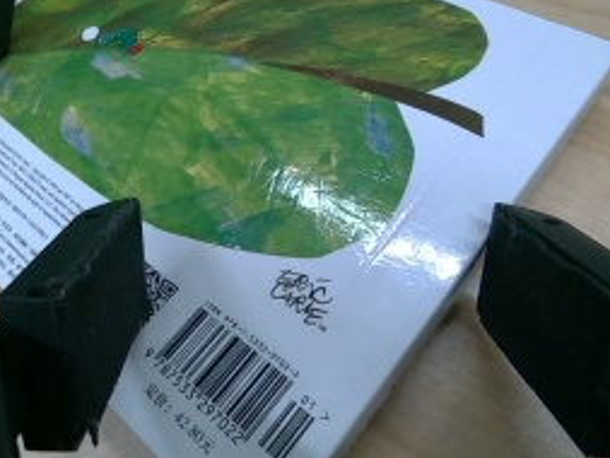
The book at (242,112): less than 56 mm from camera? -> no
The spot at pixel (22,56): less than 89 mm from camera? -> no
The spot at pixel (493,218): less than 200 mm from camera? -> yes
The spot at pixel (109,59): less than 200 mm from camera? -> yes
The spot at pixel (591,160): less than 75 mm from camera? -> no
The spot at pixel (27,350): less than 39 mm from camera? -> no
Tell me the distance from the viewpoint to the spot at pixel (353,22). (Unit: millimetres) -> 127 mm
